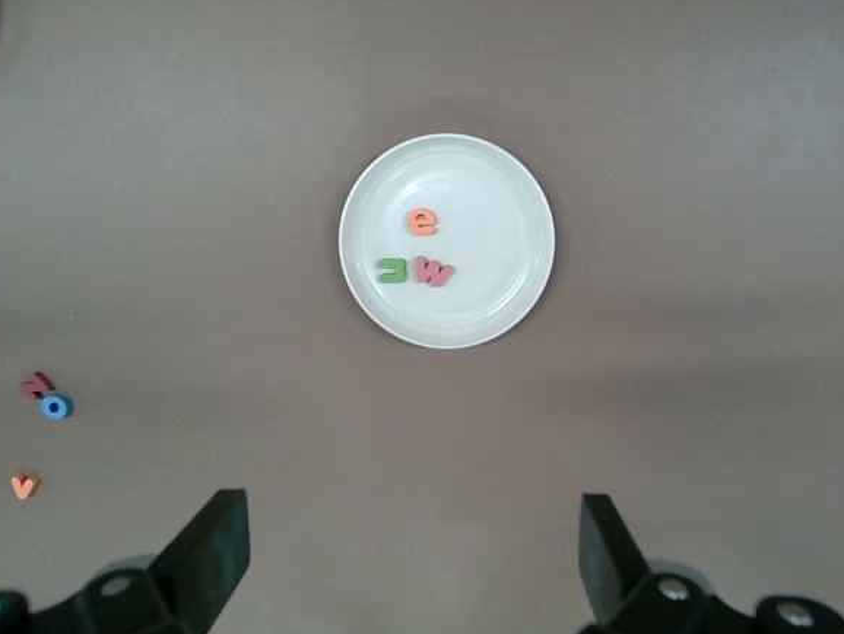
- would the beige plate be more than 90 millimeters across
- Yes
